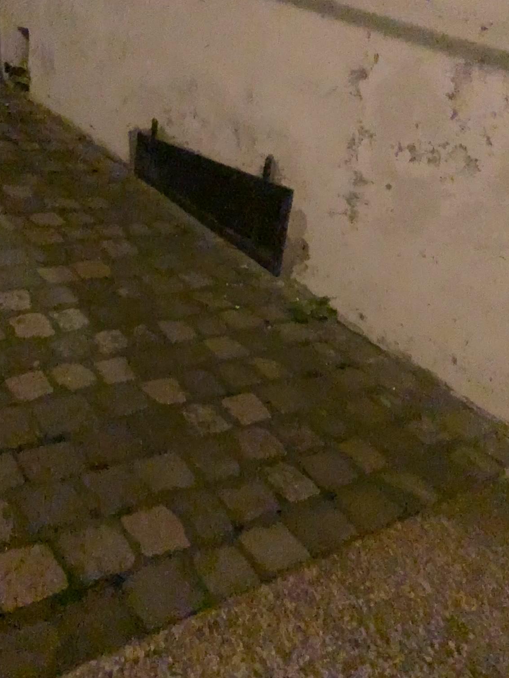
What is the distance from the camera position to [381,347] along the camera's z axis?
178 centimetres

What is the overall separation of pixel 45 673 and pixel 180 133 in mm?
1752

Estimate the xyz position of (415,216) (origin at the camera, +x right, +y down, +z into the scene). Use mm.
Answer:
(367, -279, 1632)

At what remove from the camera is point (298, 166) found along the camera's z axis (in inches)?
74.2

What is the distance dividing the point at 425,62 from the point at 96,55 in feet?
4.85

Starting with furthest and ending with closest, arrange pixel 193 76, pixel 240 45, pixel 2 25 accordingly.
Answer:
pixel 2 25 → pixel 193 76 → pixel 240 45

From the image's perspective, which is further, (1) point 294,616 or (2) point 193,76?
(2) point 193,76

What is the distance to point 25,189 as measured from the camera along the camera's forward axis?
2160 mm

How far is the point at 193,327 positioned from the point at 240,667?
0.87m

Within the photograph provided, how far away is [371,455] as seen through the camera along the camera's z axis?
139 cm

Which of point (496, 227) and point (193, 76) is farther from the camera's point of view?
point (193, 76)

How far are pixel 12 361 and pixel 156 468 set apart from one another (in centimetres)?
41

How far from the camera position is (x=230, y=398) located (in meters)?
1.46

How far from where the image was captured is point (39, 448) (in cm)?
123

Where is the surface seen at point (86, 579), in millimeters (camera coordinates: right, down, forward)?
(-240, 344, 1027)

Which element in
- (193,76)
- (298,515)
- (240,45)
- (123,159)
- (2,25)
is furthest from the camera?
(2,25)

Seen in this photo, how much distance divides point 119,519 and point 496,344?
0.88 meters

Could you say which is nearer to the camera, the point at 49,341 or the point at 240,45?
the point at 49,341

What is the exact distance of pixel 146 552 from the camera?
1.09 m

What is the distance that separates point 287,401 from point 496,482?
432mm

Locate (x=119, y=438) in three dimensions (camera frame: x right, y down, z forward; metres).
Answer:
(-0.24, 0.18, 1.29)

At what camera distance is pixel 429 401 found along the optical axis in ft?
5.27

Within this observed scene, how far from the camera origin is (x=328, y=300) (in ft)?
6.22
